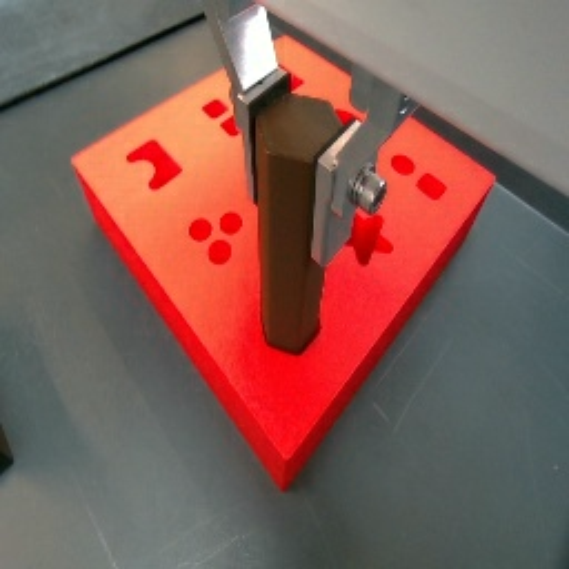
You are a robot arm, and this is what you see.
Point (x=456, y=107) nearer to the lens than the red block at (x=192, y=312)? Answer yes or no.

Yes.

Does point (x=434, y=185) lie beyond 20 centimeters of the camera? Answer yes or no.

Yes.

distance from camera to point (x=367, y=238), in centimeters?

23.4

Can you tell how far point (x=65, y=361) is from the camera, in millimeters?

237

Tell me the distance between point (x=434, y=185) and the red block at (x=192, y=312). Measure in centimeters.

19.3

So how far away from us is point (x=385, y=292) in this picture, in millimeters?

211

